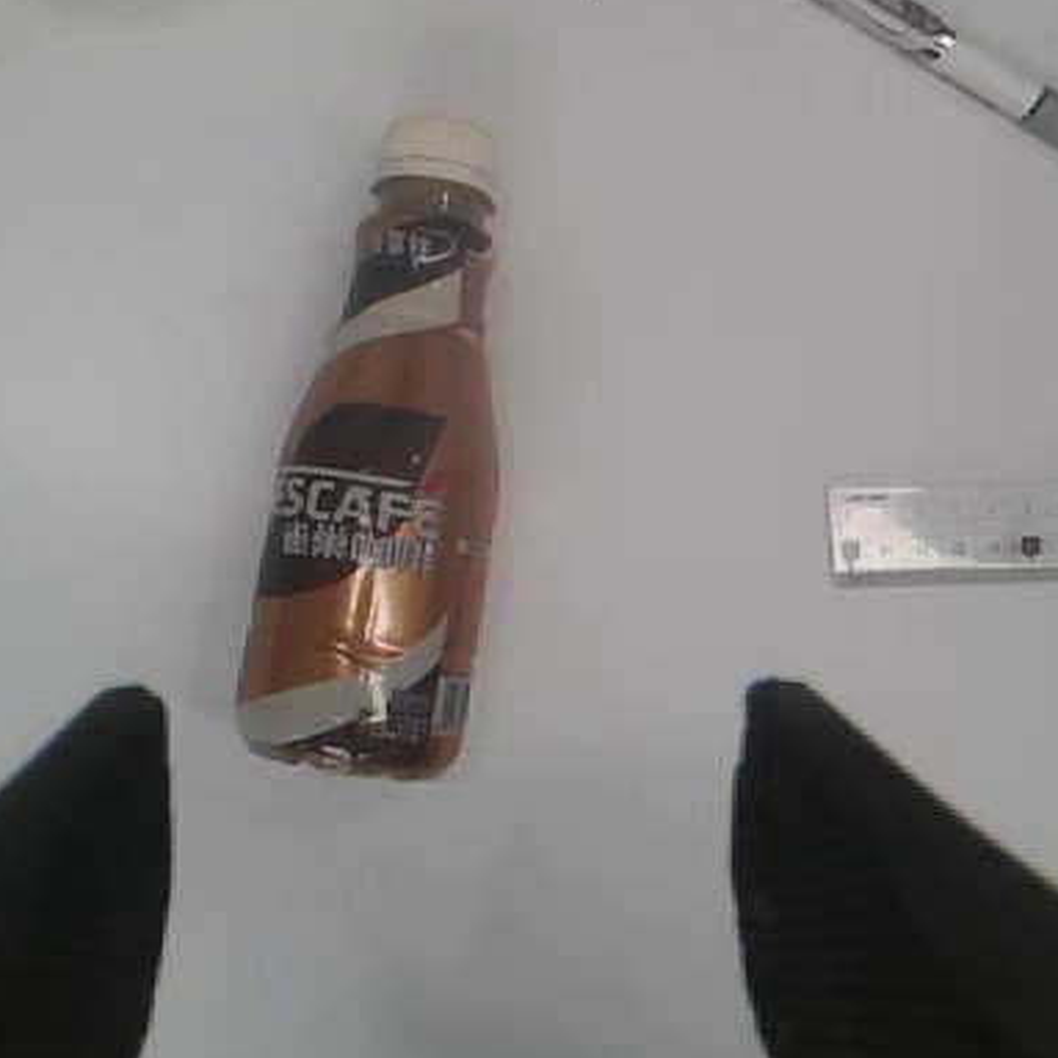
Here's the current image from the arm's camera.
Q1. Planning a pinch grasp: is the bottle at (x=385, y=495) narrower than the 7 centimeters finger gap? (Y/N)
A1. Y

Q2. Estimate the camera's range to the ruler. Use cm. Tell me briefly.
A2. That's 38.6 centimeters.

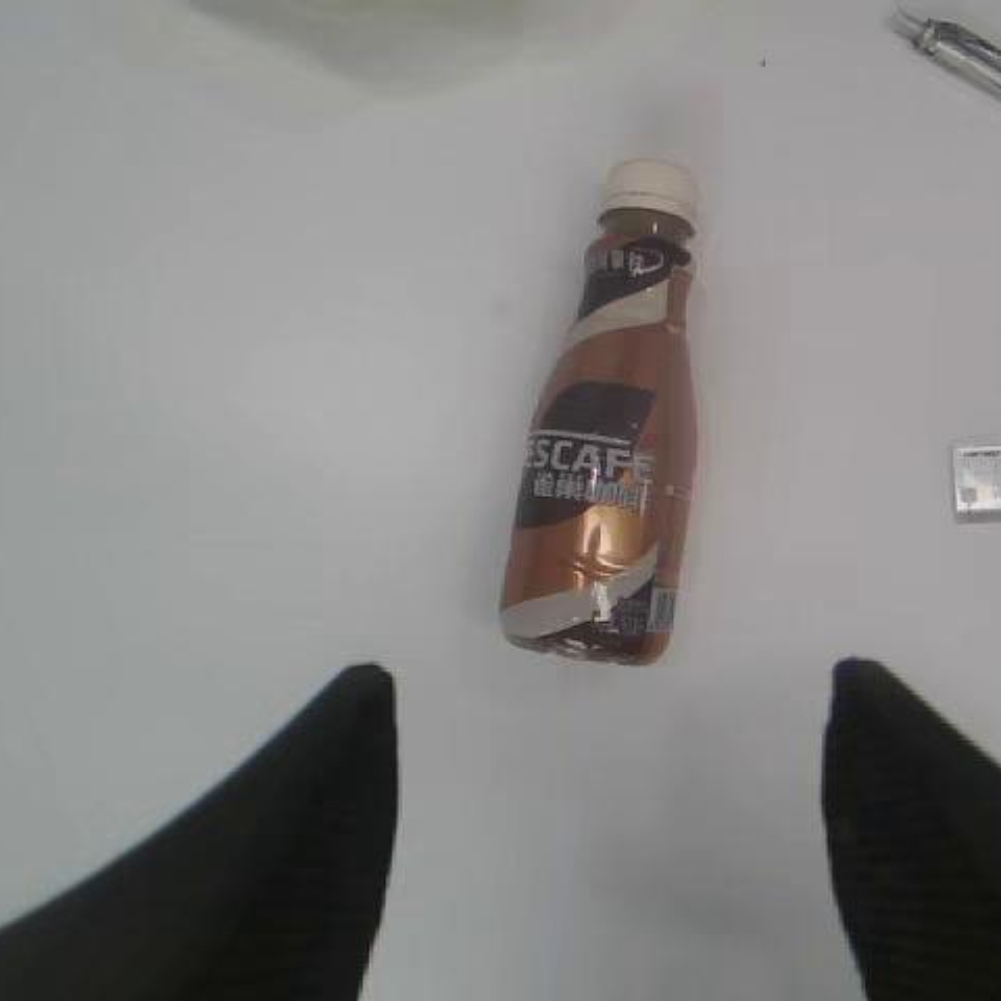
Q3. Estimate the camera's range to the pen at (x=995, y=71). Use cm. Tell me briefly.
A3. That's 37.6 centimeters.

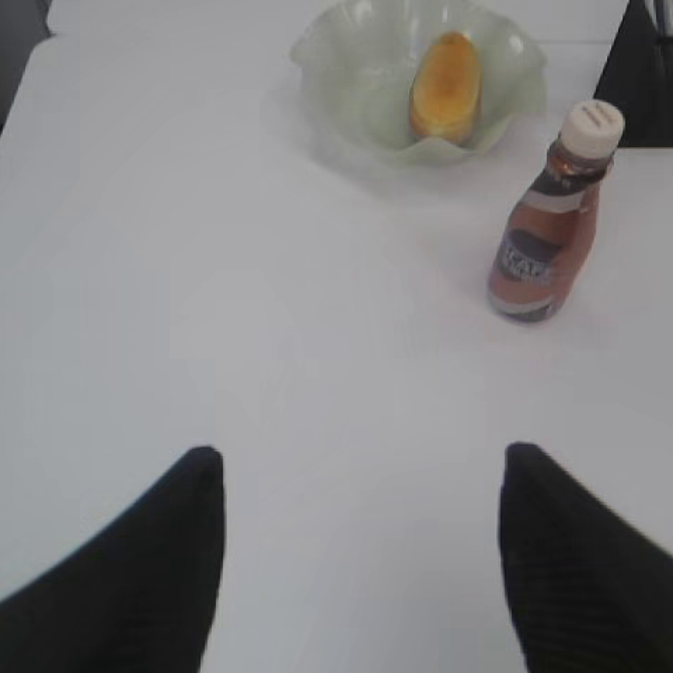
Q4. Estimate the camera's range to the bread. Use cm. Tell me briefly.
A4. That's 54.1 centimeters.

